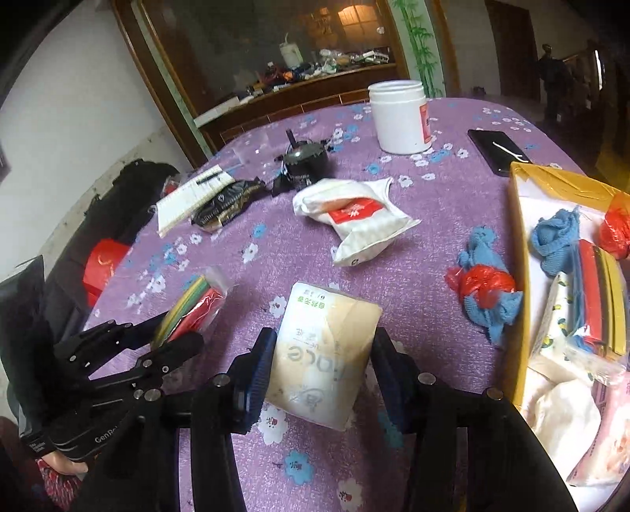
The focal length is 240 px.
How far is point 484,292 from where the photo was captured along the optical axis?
0.411ft

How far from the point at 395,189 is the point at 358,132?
0.739 feet

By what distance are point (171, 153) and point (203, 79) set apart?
625 millimetres

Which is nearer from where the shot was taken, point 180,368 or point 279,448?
point 279,448

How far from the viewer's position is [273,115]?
3.520ft

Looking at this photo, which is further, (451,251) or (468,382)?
(451,251)

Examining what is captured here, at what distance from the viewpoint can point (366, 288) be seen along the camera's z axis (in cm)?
19.0

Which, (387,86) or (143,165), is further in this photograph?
(143,165)

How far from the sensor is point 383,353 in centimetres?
9.7

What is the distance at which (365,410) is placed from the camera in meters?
0.129

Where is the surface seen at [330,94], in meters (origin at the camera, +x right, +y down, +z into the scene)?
(0.043, -0.847, 0.938)

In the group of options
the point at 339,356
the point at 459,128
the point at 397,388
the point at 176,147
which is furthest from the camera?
the point at 176,147

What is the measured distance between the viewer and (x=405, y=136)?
29.1 cm

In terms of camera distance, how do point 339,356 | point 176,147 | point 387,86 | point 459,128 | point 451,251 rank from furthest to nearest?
1. point 176,147
2. point 459,128
3. point 387,86
4. point 451,251
5. point 339,356

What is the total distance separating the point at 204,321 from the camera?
15.5 cm

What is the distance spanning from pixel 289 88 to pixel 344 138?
2.848ft

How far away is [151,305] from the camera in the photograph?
0.266 meters

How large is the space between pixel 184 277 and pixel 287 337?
23.4 centimetres

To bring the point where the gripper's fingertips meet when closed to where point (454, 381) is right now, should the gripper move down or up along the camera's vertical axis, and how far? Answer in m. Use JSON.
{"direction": "down", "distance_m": 0.032}

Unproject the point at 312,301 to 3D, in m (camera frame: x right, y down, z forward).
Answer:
(-0.004, 0.015, 0.119)

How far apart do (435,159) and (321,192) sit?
0.650 ft

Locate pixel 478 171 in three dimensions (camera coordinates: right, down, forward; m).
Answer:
(0.202, -0.127, 0.244)

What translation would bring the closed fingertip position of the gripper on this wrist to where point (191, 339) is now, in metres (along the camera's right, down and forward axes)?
(-0.092, 0.011, 0.019)

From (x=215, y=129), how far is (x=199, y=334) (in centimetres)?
151.5

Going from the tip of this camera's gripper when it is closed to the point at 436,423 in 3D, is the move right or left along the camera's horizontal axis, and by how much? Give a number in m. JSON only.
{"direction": "right", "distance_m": 0.032}

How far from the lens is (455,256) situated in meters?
0.182

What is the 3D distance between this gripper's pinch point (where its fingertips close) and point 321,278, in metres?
0.087
